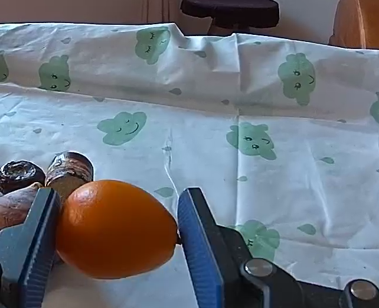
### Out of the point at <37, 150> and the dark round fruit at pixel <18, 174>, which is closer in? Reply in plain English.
Looking at the point at <37, 150> and the dark round fruit at pixel <18, 174>, what sits nearer the lens is the dark round fruit at pixel <18, 174>.

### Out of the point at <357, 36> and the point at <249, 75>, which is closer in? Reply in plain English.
Looking at the point at <357, 36> and the point at <249, 75>, what sits nearer the lens is the point at <249, 75>.

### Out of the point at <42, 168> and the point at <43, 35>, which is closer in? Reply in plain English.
Looking at the point at <42, 168> and the point at <43, 35>, what sits nearer the lens is the point at <42, 168>.

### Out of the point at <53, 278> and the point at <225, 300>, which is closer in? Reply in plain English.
Looking at the point at <53, 278> and the point at <225, 300>, what sits nearer the lens is the point at <225, 300>.

